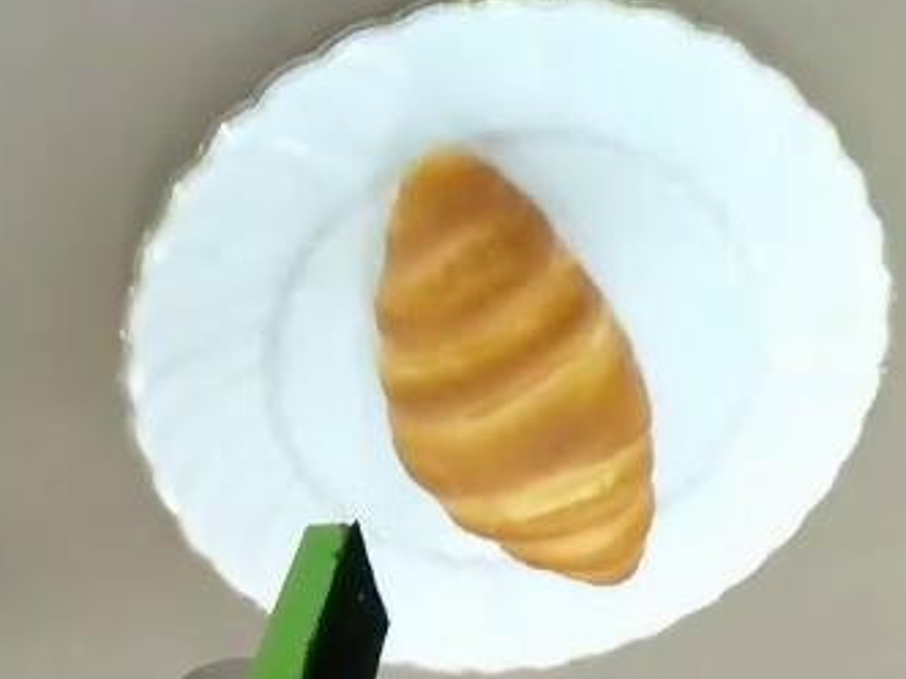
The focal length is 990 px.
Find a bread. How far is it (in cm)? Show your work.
Pixel: (511, 380)
Edges: (380, 374), (633, 361)
Span in pixels = sqrt((633 - 380)^2 + (374 - 361)^2) = 253 px
Physical span: about 6.7 cm
Depth = focal length * physical span / span in pixels = 990 * 6.7 / 253 = 26.2 cm
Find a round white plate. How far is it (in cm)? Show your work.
Pixel: (708, 194)
Edges: (151, 467), (865, 195)
Span in pixels = sqrt((865 - 151)^2 + (467 - 195)^2) = 764 px
Physical span: about 22.1 cm
Depth = focal length * physical span / span in pixels = 990 * 22.1 / 764 = 28.6 cm
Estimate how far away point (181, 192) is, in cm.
23.6
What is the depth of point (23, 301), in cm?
24.9
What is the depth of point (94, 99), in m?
0.23
